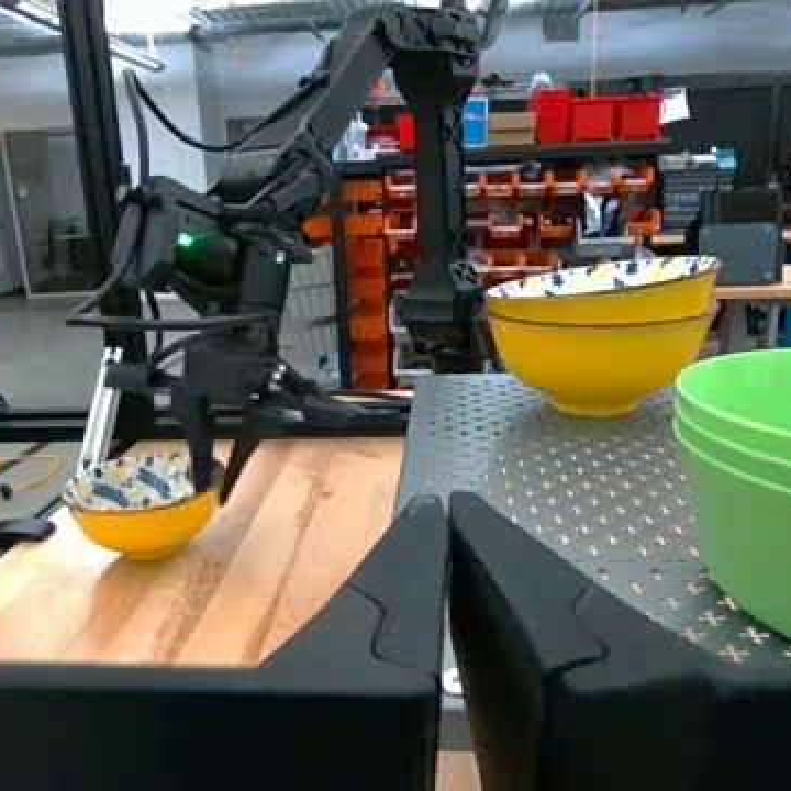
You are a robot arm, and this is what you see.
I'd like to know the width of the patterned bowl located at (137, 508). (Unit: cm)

Close to 10.4 cm.

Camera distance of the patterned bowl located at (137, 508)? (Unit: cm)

It's roughly 50.3 cm from the lens.

